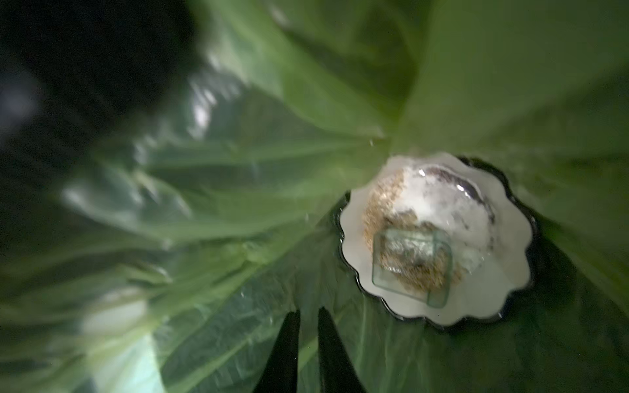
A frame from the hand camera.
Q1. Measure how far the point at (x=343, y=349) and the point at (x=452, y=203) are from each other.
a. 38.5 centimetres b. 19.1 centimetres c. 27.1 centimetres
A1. b

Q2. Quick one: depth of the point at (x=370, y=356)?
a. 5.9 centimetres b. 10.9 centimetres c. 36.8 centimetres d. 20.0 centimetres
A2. d

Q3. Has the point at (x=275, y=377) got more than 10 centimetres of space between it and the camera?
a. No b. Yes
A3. a

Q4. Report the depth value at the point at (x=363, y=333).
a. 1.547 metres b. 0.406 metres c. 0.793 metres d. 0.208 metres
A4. d

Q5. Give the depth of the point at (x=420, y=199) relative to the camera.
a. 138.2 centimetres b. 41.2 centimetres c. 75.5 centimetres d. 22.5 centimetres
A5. d

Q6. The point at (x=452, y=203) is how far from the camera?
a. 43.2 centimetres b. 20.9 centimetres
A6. b

